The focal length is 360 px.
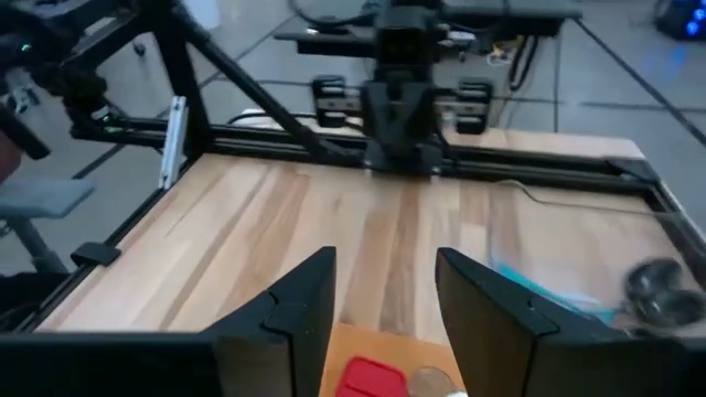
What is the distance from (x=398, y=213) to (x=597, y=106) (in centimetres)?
304.3

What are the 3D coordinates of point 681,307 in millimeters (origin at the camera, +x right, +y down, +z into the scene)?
(349, 114, 380)

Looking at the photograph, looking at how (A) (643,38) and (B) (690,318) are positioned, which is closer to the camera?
(B) (690,318)

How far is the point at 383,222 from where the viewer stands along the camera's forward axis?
1.690 ft

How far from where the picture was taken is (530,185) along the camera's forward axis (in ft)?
1.884

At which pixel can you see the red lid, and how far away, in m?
(370,378), 0.262 m

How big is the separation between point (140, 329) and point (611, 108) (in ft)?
11.104

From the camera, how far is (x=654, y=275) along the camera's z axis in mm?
399

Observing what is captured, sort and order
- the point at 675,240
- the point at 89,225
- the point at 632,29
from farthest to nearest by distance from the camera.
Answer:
the point at 632,29
the point at 89,225
the point at 675,240

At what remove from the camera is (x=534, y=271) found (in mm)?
437

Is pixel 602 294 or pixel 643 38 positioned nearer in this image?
pixel 602 294

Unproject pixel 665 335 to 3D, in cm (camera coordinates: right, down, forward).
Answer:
(31.2, 13.6, 35.7)

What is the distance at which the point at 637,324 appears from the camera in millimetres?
370

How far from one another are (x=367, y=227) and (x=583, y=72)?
12.523ft

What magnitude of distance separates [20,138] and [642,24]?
6.114 m

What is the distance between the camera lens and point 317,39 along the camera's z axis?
105.6 cm

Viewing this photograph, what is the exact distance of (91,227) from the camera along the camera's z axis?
561mm

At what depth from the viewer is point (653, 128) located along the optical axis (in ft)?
8.321
